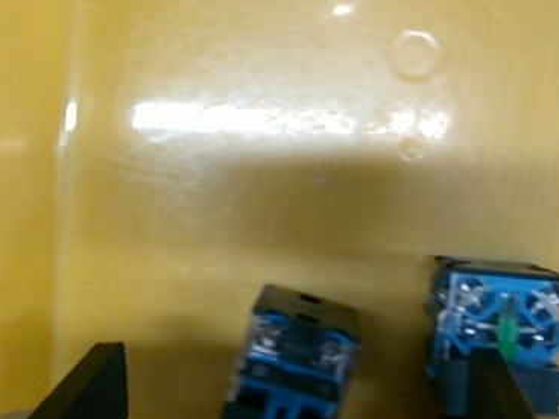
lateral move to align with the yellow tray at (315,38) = right 0.3 centimeters
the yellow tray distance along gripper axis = 3.1 centimeters
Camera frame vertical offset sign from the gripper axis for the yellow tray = up
